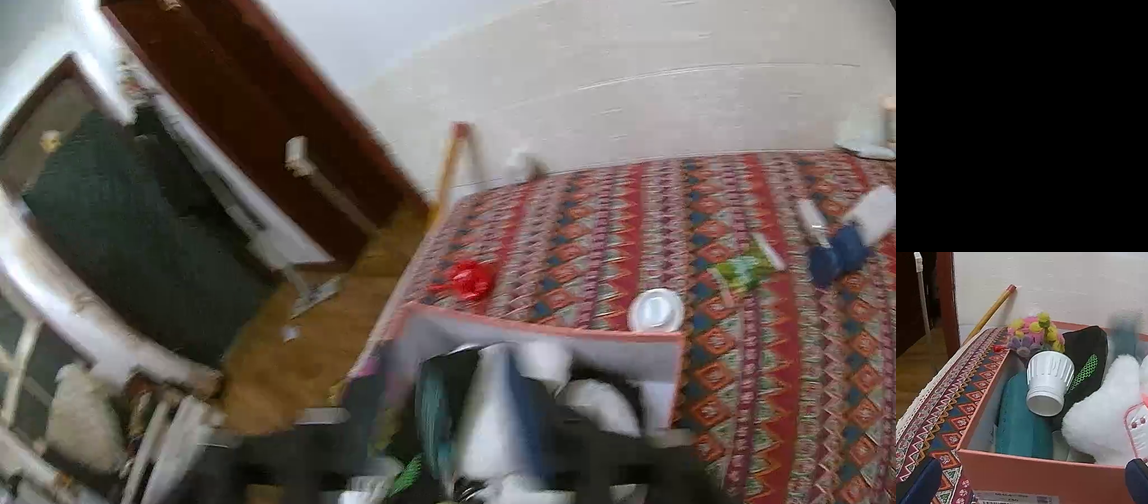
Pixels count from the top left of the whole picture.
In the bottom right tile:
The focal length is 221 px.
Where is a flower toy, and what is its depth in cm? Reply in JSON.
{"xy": [1036, 331], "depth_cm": 26.2}
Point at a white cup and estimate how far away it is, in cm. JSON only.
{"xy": [1049, 381], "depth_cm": 23.5}
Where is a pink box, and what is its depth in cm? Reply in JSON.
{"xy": [1087, 491], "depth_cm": 17.3}
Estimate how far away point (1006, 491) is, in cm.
19.4
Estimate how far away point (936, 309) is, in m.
1.802
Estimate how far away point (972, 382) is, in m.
0.446
